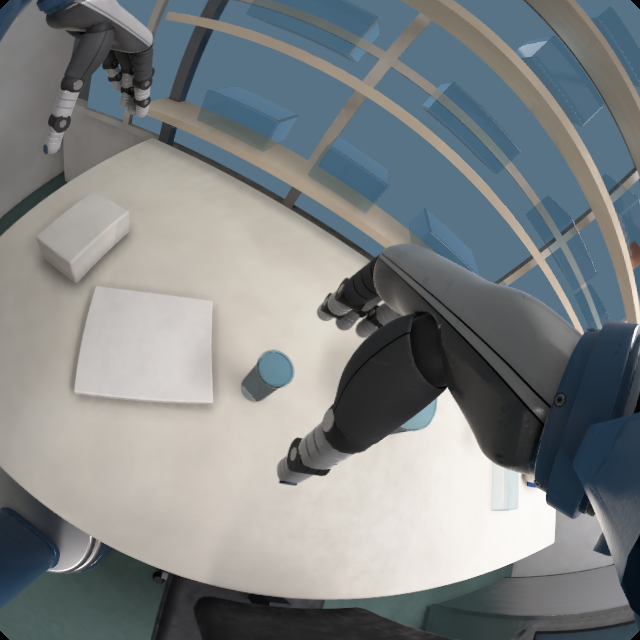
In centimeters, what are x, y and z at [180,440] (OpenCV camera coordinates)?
(-27.5, 23.7, 44.4)

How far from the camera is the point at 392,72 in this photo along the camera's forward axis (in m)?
0.680

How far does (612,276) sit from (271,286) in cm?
193.8

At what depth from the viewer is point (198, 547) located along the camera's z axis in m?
0.344

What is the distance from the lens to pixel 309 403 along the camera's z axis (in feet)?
2.093

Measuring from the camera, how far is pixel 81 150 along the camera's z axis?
1.082 meters

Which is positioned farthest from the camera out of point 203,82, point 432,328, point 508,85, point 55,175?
point 55,175

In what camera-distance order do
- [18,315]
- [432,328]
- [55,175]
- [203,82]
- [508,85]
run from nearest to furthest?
[432,328] < [18,315] < [508,85] < [203,82] < [55,175]

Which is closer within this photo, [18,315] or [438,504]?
[18,315]

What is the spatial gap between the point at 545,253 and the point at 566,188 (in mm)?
364

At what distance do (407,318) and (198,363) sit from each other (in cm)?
51.7

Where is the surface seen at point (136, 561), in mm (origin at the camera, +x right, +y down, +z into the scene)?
(-838, 1103, 656)

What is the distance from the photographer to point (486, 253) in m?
1.158

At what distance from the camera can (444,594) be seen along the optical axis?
46.62 inches

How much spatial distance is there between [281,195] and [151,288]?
866 millimetres

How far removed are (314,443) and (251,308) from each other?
0.581 m

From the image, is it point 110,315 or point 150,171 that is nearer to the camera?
point 110,315

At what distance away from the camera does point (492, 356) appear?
0.070 metres

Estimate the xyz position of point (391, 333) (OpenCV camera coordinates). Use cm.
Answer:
(2.9, 0.5, 10.6)

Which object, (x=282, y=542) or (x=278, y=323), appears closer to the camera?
(x=282, y=542)

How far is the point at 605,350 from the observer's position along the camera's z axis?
0.041 metres

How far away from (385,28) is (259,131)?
70.5 centimetres

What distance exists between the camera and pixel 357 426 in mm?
118
